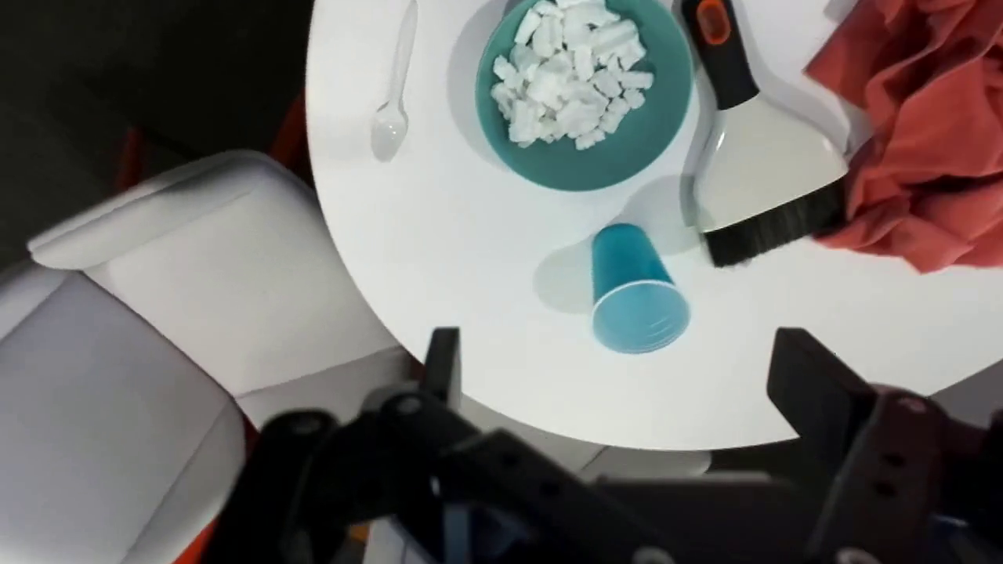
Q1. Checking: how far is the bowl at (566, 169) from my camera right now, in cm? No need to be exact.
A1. I'd estimate 52 centimeters.

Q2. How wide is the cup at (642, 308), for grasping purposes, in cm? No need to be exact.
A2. About 8 centimeters.

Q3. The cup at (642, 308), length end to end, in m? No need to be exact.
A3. About 0.13 meters.

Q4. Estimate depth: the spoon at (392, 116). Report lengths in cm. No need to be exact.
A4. It's roughly 53 centimeters from the lens.

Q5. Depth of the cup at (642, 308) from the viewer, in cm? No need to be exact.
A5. It's about 55 centimeters away.

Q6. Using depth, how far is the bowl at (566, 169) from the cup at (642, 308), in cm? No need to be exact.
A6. Best guess: 15 centimeters.

